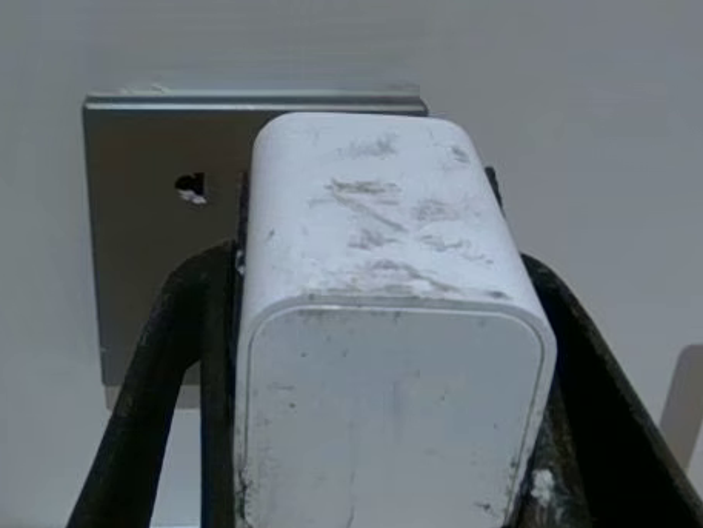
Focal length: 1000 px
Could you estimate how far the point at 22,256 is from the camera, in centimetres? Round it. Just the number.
27
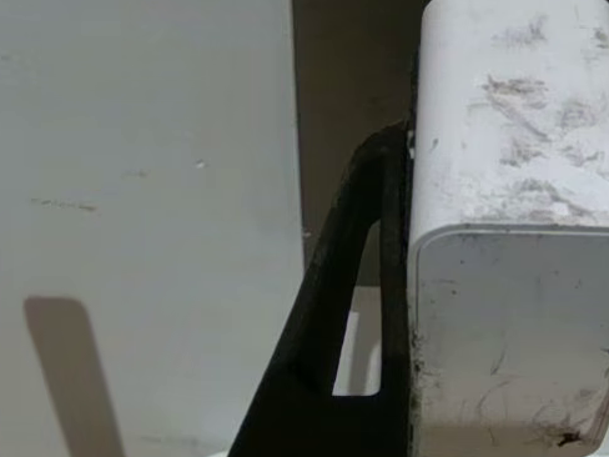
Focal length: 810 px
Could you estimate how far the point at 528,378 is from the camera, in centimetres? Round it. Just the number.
11
